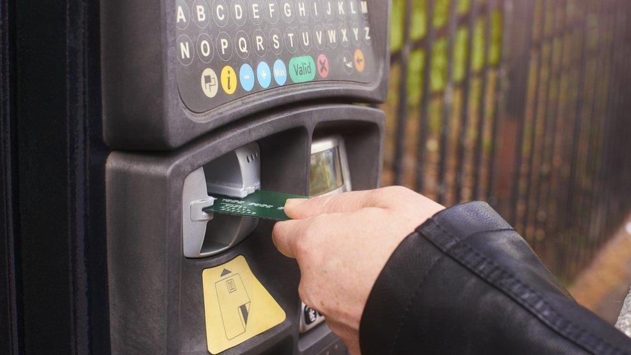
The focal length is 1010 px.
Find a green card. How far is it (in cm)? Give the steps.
Position in the image: (255, 205)
Endpoints: (203, 209), (306, 198)
Span in pixels = sqrt((306 - 203)**2 + (209 - 198)**2) = 104 px
Real span ~ 6.4 cm
Depth = focal length * real span / span in pixels = 1010 * 6.4 / 104 = 62.2 cm
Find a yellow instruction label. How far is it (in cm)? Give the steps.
Position in the image: (236, 306)
Endpoints: (231, 260), (240, 342)
Span in pixels = sqrt((240 - 231)**2 + (342 - 260)**2) = 82 px
Real span ~ 5.2 cm
Depth = focal length * real span / span in pixels = 1010 * 5.2 / 82 = 64.0 cm
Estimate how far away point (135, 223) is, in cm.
57.0
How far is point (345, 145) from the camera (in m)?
0.761
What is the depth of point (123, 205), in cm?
57.1
